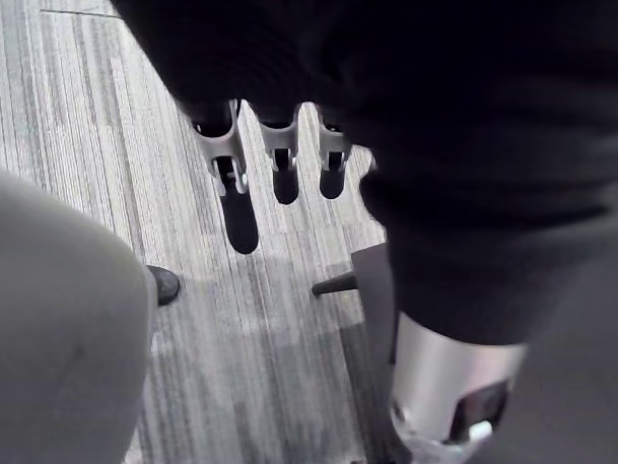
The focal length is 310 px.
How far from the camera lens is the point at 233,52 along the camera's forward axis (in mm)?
71

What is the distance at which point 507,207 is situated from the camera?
0.186 feet

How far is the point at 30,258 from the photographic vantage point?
138 millimetres

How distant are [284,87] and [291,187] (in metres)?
0.101

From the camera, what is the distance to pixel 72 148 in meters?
0.534

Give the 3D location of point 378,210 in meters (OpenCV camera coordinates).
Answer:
(0.017, -0.005, 0.077)

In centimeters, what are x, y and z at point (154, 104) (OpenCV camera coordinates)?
(-28.5, -23.6, 59.0)

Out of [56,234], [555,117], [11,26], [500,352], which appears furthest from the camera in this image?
[11,26]

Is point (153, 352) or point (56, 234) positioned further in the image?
point (153, 352)

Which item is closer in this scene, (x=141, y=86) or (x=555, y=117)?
(x=555, y=117)

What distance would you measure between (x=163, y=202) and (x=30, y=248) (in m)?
0.454

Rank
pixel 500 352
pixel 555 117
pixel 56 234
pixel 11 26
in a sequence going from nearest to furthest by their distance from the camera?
pixel 555 117 → pixel 500 352 → pixel 56 234 → pixel 11 26

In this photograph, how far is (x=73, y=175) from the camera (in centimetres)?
52.8

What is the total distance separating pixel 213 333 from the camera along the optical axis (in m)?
0.562

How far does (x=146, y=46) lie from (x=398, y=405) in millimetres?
118

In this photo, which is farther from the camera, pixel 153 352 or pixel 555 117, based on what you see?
pixel 153 352

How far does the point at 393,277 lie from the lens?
8.2 centimetres

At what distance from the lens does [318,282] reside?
656 millimetres

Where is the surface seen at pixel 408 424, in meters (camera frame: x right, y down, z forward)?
(0.029, 0.056, 0.088)

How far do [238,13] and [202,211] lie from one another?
0.561m

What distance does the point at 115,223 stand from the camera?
0.535m

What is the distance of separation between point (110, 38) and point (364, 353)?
78.8 cm

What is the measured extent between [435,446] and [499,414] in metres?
0.020
